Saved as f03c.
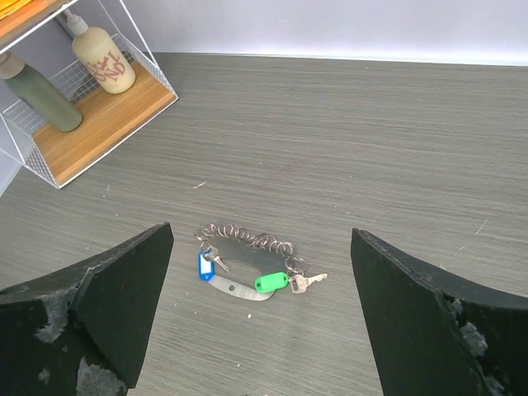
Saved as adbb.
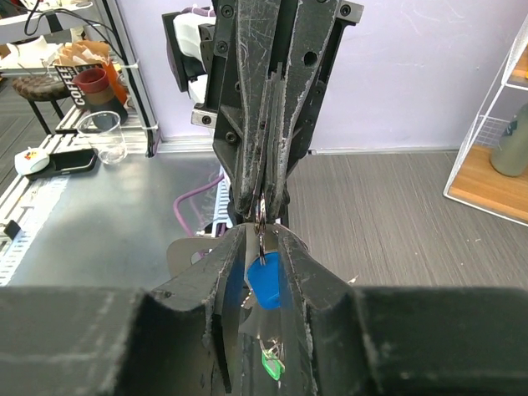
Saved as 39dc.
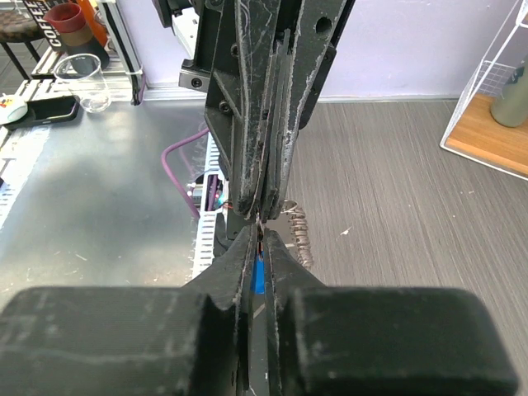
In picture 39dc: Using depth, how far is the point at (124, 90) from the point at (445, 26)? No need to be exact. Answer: 70cm.
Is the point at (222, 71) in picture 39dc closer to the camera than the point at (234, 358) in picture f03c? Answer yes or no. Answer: Yes.
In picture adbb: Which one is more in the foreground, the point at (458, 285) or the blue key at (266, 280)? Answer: The blue key at (266, 280).
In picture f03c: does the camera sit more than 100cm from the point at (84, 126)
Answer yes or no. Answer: No.
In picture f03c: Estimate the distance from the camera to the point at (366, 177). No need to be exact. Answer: 50cm.
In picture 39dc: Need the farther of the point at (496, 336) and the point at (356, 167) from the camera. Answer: The point at (356, 167).
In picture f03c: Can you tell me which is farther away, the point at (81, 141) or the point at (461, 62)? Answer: The point at (81, 141).
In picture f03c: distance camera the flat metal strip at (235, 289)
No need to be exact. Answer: 46cm.
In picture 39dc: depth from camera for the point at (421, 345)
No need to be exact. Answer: 3cm.
